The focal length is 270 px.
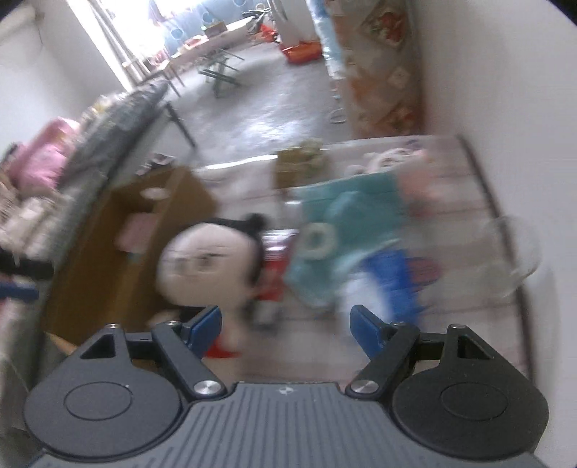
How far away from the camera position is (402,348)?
74 millimetres

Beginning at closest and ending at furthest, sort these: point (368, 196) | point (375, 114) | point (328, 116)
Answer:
point (368, 196), point (375, 114), point (328, 116)

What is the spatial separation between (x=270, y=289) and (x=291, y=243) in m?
0.08

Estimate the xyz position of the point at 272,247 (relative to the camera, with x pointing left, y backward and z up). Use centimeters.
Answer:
(2.3, -39.7, -0.3)

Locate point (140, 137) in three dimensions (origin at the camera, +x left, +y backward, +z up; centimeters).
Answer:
(73.5, -112.5, 53.7)

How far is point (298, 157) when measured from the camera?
432 millimetres

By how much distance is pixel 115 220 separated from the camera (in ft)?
1.82

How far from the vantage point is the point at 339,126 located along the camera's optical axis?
1.22 metres

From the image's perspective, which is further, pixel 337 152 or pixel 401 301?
pixel 337 152

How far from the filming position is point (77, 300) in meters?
0.45

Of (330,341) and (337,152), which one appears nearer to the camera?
(330,341)

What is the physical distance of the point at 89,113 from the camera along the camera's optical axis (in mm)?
1001

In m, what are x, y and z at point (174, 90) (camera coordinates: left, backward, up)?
(1.292, -2.518, 1.768)

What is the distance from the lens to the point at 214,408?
0.05 metres

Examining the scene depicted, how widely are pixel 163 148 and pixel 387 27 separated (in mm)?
1769

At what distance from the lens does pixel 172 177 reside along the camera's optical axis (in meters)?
0.47

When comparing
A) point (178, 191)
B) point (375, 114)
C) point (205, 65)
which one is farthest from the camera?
point (205, 65)

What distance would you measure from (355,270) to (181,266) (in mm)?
205

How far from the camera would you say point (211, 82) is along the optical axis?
7.542ft

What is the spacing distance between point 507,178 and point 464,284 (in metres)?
0.17

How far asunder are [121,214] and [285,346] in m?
0.52

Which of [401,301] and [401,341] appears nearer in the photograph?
[401,341]

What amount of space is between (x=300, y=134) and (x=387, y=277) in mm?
1162
